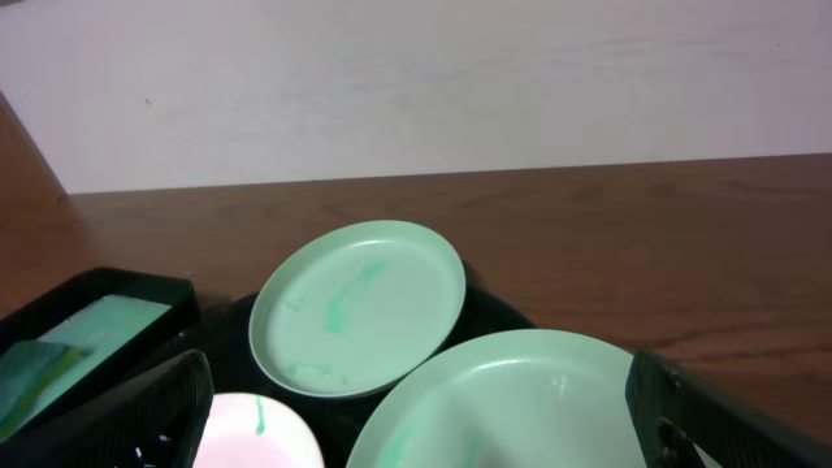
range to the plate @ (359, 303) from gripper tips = 27.6 centimetres.
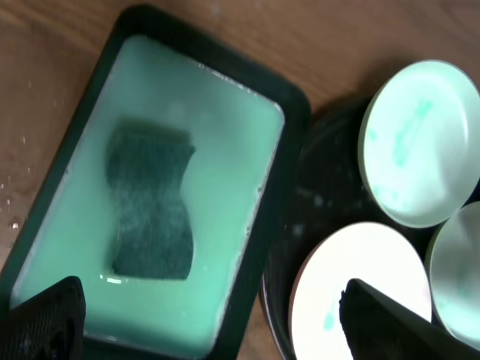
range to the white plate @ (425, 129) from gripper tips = 39.2 centimetres.
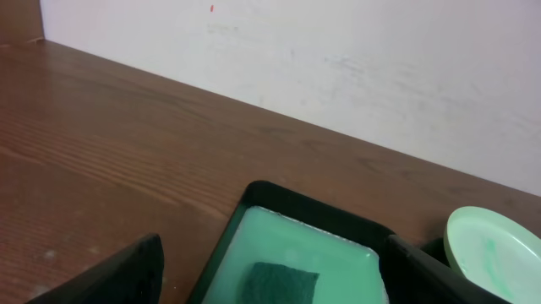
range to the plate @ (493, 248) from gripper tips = 41.7 centimetres.
